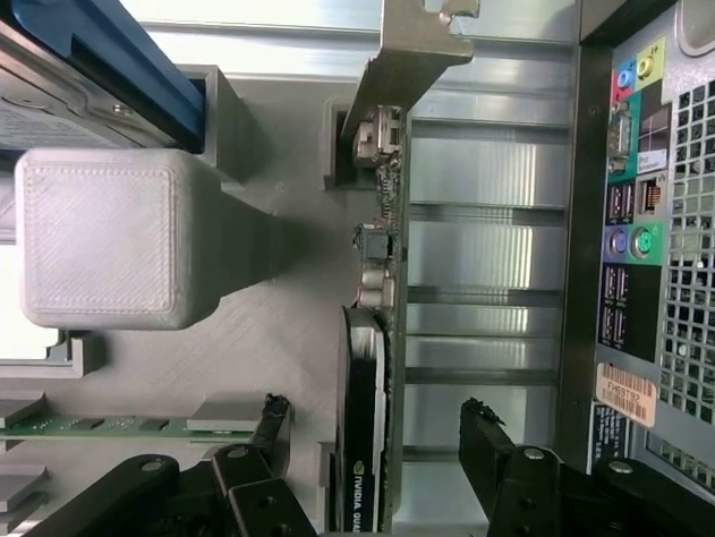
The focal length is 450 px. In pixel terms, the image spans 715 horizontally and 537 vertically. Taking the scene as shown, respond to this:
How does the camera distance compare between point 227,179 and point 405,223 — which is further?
point 227,179

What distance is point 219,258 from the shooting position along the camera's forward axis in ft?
0.277

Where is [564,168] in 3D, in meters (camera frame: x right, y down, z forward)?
(0.100, -0.048, 0.215)

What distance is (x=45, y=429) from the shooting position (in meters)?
0.187

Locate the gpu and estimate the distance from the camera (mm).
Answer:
[367,376], 134 mm

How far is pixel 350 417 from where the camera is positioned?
13.5 cm

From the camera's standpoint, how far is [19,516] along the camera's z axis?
0.627 ft

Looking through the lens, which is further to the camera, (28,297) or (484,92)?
(484,92)

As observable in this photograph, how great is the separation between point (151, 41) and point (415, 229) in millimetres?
134

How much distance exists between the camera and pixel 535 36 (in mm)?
213

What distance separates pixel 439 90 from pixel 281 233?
0.102 metres

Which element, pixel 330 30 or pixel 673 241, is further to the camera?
pixel 330 30

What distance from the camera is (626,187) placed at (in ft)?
0.605

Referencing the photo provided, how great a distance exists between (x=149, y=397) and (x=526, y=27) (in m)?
0.252

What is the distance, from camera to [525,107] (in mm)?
215

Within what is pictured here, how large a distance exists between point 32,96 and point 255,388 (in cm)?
14.6

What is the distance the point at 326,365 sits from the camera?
0.696 feet

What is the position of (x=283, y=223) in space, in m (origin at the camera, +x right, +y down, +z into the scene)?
(-0.034, -0.021, 0.209)
